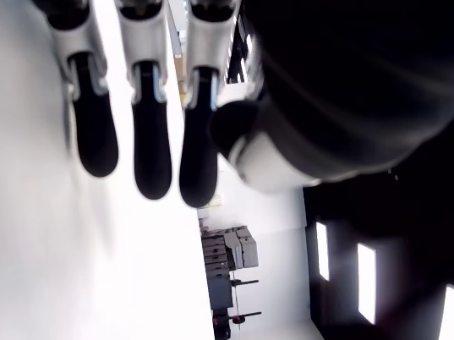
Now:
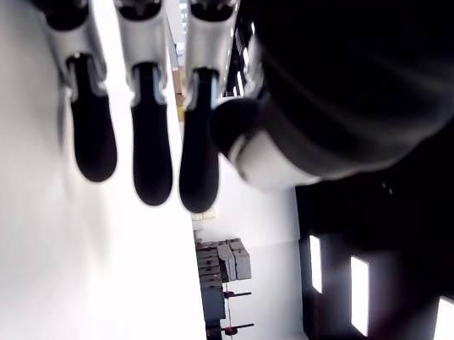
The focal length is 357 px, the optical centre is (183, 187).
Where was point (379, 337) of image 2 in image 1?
[386, 325]
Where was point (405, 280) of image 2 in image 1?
[412, 267]
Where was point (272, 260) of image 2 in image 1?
[279, 247]
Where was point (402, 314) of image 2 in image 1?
[409, 301]
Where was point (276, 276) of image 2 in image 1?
[283, 263]
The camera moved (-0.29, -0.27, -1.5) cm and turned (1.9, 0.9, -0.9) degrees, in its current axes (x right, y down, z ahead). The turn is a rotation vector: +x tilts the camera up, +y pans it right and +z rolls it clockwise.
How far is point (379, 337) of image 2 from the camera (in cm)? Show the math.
Same point in image 1: (386, 325)
Lens distortion: too large to triangulate
Depth by eye: about 243.8 cm
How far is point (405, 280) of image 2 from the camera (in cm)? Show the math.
Same point in image 1: (412, 267)
Lens distortion: too large to triangulate
Depth by eye: about 218.3 cm
